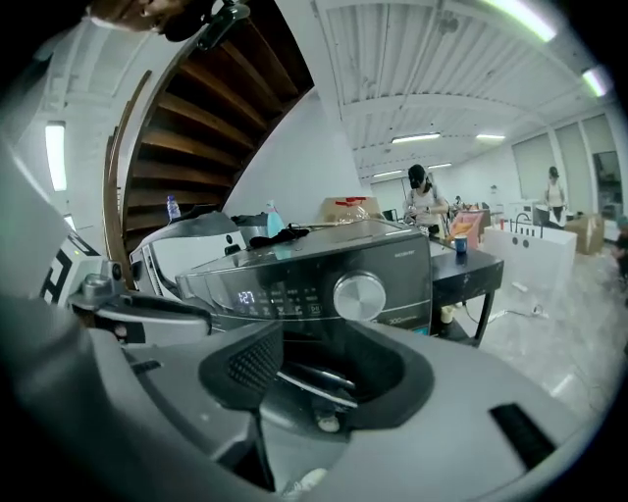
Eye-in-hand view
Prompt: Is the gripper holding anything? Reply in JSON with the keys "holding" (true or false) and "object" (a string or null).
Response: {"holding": false, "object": null}

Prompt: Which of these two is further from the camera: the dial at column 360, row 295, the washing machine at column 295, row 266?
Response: the washing machine

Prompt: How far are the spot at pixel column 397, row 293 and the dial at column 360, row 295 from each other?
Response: 2.2 inches

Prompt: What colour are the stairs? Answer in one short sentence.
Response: The stairs are brown.

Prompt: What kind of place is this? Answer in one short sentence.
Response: It is a large, bright indoor room with white walls and long ceiling lights.

